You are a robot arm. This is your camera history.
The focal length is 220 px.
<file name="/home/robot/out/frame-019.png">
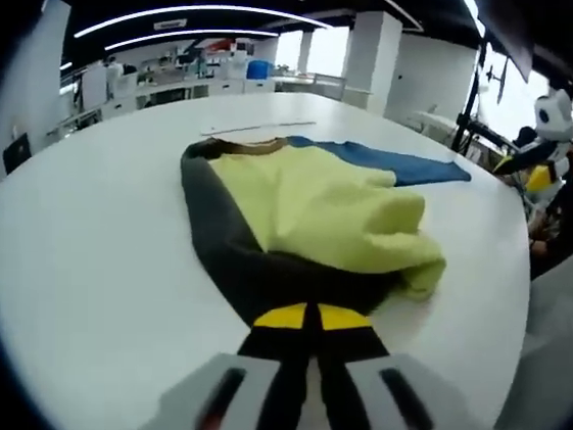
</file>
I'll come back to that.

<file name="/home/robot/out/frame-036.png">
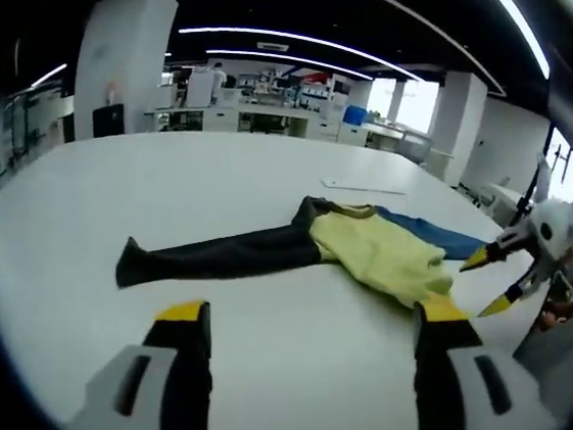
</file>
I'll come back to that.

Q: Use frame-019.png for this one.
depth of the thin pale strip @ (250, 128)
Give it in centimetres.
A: 44.3 cm.
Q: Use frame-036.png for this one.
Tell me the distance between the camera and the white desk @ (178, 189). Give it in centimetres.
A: 46.0 cm.
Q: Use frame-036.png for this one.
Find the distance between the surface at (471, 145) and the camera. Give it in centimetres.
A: 312.5 cm.
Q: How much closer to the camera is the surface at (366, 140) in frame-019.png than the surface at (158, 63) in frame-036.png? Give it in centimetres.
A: 152.1 cm.
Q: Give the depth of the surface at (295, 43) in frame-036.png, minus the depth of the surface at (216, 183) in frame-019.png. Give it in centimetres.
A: 438.7 cm.
